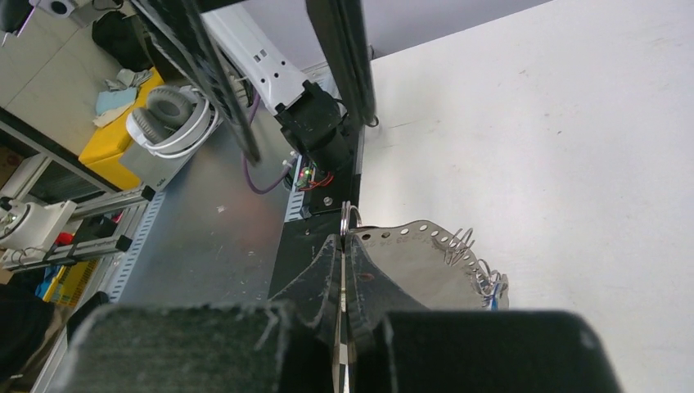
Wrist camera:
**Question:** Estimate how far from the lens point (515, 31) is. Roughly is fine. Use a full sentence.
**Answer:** Point (515, 31) appears at a camera distance of 58 centimetres.

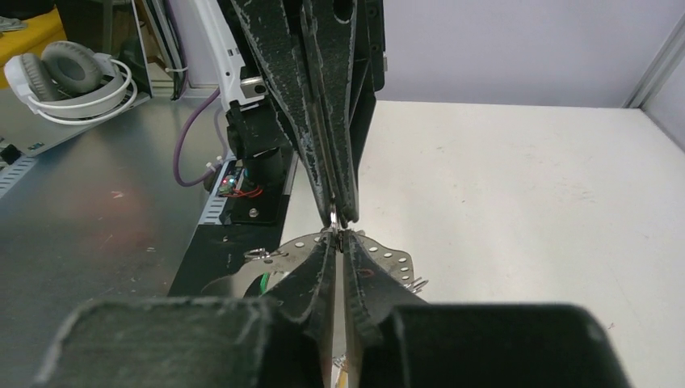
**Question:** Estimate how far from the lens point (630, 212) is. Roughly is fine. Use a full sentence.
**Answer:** Point (630, 212) appears at a camera distance of 52 centimetres.

